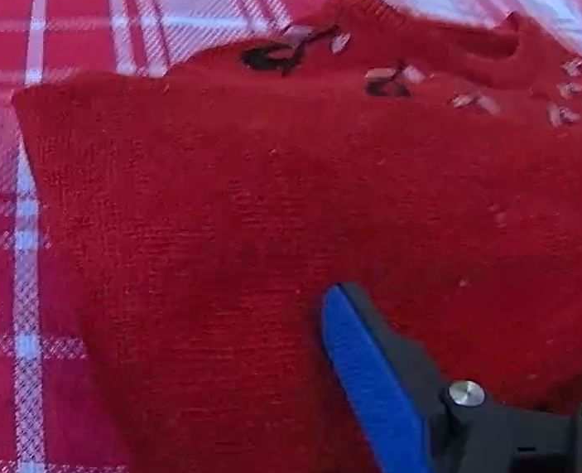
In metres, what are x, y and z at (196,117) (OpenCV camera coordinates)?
(-0.029, -0.037, 0.154)

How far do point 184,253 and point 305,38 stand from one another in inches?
5.67

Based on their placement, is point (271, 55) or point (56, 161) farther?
point (271, 55)

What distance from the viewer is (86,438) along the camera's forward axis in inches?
4.73

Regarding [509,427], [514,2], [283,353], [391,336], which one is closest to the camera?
[509,427]

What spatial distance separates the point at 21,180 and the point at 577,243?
0.210 meters

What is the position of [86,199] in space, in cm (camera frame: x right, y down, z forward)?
(-5.7, -1.0, 13.4)

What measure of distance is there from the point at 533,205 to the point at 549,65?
0.164m

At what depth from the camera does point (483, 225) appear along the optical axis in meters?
0.168

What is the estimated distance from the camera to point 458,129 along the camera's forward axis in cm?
19.7

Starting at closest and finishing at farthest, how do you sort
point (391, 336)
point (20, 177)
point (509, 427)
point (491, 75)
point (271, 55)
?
point (509, 427), point (391, 336), point (20, 177), point (271, 55), point (491, 75)

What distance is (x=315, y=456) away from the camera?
0.378 ft

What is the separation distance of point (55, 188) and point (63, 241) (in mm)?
18

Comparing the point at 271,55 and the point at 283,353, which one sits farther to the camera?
the point at 271,55

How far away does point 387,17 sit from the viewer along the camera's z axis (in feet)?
0.813

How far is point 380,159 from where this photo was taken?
0.167 meters

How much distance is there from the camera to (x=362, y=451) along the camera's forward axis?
0.119m

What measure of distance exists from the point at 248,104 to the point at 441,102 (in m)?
0.099

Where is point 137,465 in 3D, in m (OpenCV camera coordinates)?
(-0.033, 0.056, 0.109)

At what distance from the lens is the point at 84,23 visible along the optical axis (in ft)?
0.709

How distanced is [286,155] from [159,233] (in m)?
0.045

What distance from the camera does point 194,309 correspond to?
12.5 cm

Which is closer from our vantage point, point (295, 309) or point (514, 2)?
point (295, 309)
